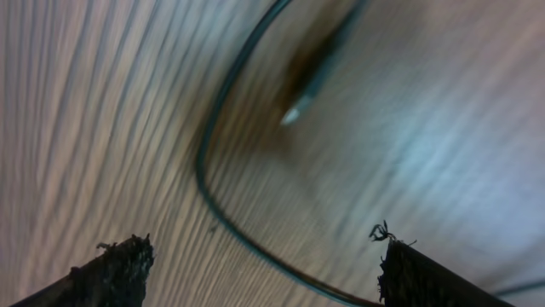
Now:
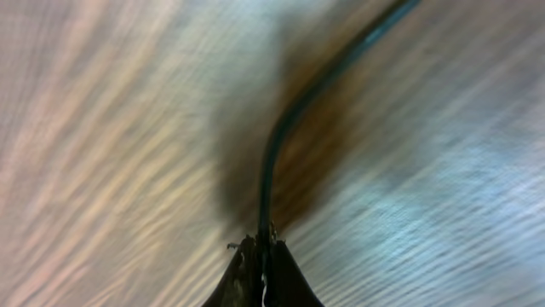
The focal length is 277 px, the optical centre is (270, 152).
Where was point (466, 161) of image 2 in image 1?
[262, 204]
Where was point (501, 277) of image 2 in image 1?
[312, 252]
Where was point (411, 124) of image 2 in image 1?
[229, 195]
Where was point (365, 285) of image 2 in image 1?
[254, 279]
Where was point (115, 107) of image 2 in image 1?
[81, 229]
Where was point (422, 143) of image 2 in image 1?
[239, 202]
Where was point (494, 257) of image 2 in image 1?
[303, 243]
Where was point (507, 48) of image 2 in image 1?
[248, 156]
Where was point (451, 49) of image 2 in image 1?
[227, 162]
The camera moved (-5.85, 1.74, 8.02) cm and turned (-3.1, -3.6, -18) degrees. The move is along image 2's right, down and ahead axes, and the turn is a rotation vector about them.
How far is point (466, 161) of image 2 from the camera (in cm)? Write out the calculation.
Match in image 1: (262, 204)
Lens distortion: small
Corrected for the turn = (262, 204) rotated by (3.1, 3.6, 18) degrees = (266, 187)
Disparity in x = 266 - 466 = -200 px
Pixels from centre = 266 - 270 = -4 px
Depth = (focal length · move right - pixels from centre · move ahead) / disparity = (277 · (-5.85) - (-4) · 8.02) / (-200) = (-1620.45 - (-32.08)) / (-200) = -1588.37 / (-200) = 7.9 cm
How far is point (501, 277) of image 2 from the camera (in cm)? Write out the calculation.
Match in image 1: (312, 252)
Lens distortion: small
Corrected for the turn = (312, 252) rotated by (3.1, 3.6, 18) degrees = (298, 247)
Disparity in x = 298 - 501 = -203 px
Pixels from centre = 298 - 270 = 28 px
Depth = (focal length · move right - pixels from centre · move ahead) / disparity = (277 · (-5.85) - 28 · 8.02) / (-203) = (-1620.45 - 224.56) / (-203) = -1845.01 / (-203) = 9.1 cm
